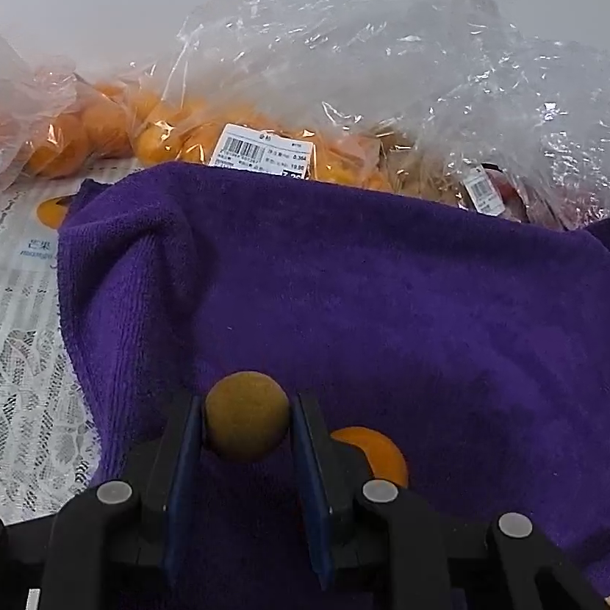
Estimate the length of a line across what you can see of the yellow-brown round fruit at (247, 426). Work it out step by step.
Actual span ≈ 2.4 cm
Opposite edges: (244, 372), (250, 461)
Span in the image = √((250 − 244)² + (461 − 372)²) = 89 px
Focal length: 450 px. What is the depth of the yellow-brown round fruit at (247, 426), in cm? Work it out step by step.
Distance from the camera = focal length × actual span / span in the image = 450 × 2.4 / 89 = 12.1 cm
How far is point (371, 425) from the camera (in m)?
0.161
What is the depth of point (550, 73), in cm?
26.5
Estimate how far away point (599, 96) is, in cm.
24.1
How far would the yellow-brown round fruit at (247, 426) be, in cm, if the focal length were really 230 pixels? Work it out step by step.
Distance from the camera = focal length × actual span / span in the image = 230 × 2.4 / 89 = 6.2 cm
